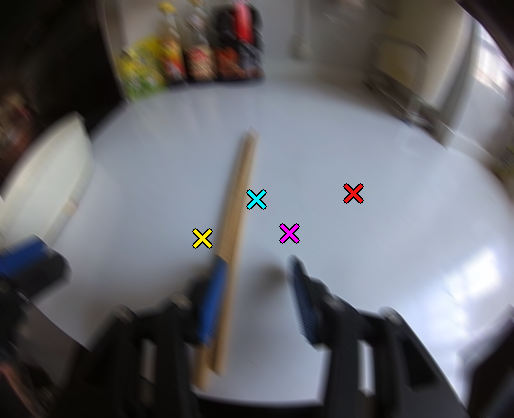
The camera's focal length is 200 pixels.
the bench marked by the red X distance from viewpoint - 17.0 centimetres
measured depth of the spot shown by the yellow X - 14.9 centimetres
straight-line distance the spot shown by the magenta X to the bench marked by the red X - 7.8 centimetres
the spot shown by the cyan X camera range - 16.9 centimetres
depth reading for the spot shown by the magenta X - 14.9 centimetres
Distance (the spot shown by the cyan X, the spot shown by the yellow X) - 5.6 centimetres
